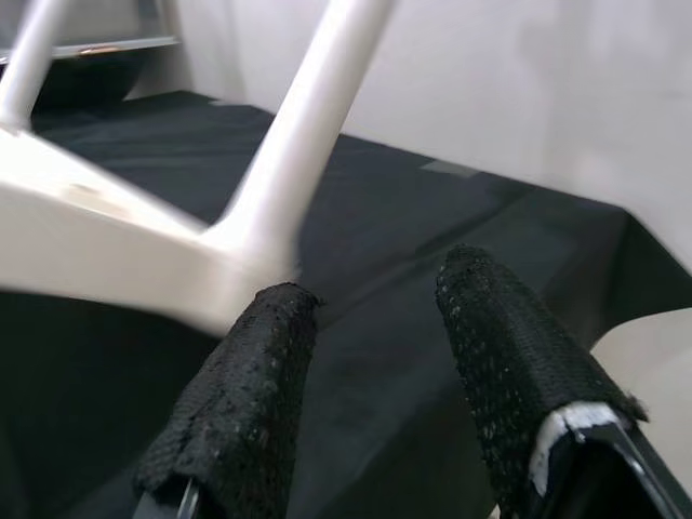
What is the direct line distance between the surface at column 356, row 423 and the surface at column 296, row 302, in m? 0.129
How far is the surface at column 201, row 98 from me, looking through this camera, in m? 0.831
Please verify whether the lens is less than 0.4 m from the surface at column 356, row 423. Yes.
depth of the surface at column 570, row 20
In m, please. 0.405
how far away is the surface at column 657, row 66 from the camera in this shot
In m, please. 0.378
depth from camera for the surface at column 271, row 417
In m, please. 0.063
Estimate how far from the lens the surface at column 296, row 302 is. In m, please. 0.087
Find the distance between the surface at column 436, row 167 and the camera. In m, please. 0.532
